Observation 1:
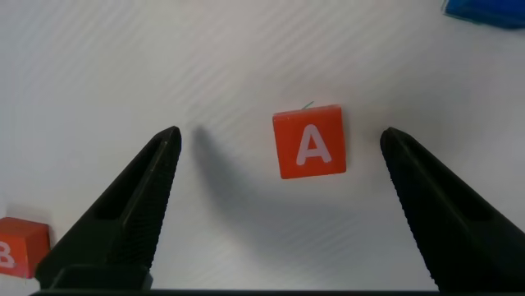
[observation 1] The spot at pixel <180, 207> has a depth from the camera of 5.9 inches.
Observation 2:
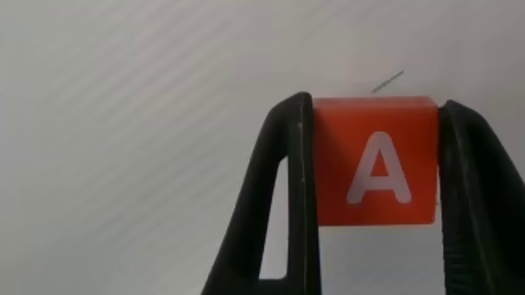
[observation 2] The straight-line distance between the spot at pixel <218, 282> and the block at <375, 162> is 2.1 inches.
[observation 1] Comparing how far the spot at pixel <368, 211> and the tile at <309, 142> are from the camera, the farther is the spot at pixel <368, 211>.
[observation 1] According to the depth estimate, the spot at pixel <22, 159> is 6.0 inches from the camera.
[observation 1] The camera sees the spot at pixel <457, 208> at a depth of 3.0 inches.
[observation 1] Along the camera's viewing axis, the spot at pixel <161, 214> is 3.9 inches out.
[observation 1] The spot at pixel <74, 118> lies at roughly 5.6 inches from the camera.
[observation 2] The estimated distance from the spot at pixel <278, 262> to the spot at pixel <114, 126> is 2.8 inches.
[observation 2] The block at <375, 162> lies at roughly 4.7 inches from the camera.
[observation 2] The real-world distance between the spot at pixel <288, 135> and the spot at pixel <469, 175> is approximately 1.5 inches.
